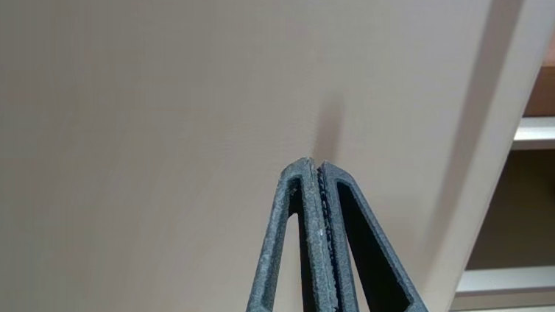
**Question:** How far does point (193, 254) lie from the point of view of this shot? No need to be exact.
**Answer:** 0.62 meters from the camera.

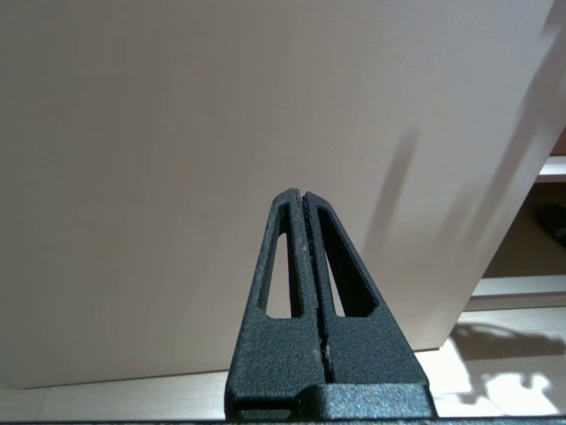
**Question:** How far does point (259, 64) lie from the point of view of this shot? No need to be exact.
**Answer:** 0.41 meters from the camera.

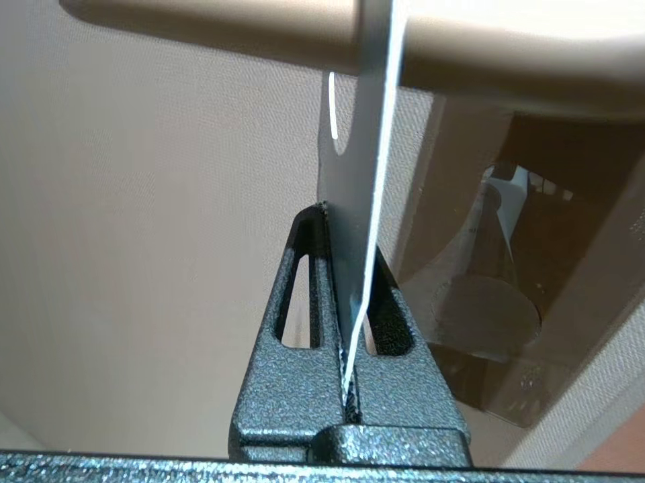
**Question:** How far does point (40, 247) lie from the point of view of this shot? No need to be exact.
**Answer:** 0.35 meters from the camera.

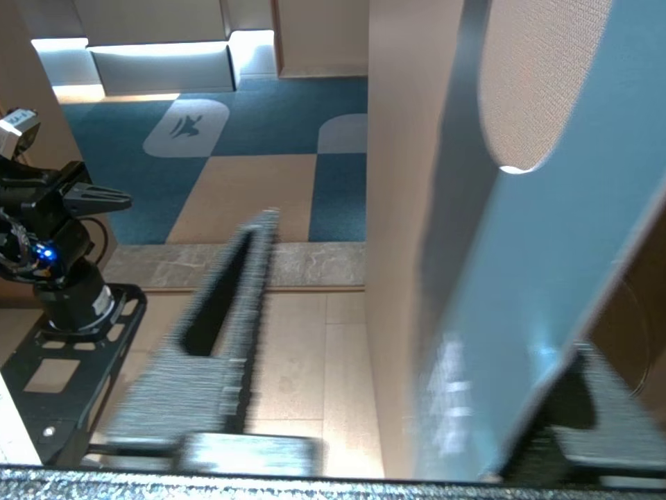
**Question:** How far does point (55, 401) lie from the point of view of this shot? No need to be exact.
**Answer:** 0.55 meters from the camera.

